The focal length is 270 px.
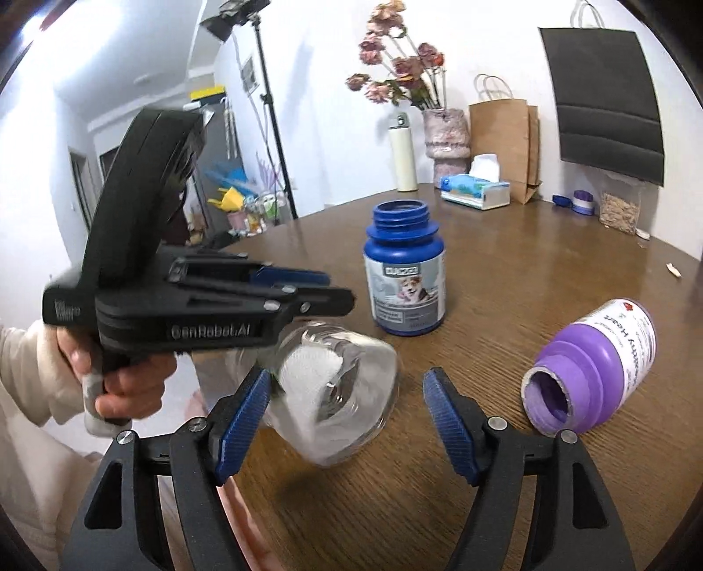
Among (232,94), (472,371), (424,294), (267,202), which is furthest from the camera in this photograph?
(232,94)

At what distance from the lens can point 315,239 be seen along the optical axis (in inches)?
18.54

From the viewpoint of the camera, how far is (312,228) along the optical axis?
536 millimetres

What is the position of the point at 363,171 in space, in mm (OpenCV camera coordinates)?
(72, -563, 1103)

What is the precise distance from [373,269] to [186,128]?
0.151 metres

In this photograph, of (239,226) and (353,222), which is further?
(239,226)

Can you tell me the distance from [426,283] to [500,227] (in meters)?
0.308

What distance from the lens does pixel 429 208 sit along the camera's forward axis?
534 millimetres

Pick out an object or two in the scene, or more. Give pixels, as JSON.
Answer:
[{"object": "clear plastic cup", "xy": [338, 395]}]

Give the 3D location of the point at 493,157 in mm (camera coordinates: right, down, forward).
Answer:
(311, -302, 458)

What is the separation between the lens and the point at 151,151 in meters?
0.072

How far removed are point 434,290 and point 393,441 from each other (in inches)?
4.36

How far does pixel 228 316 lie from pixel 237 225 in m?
2.632

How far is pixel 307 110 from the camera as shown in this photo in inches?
47.01

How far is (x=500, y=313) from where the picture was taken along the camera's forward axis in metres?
0.215

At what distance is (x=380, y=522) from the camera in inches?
3.87

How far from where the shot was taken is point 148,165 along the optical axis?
0.242ft

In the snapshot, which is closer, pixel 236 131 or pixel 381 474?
pixel 381 474
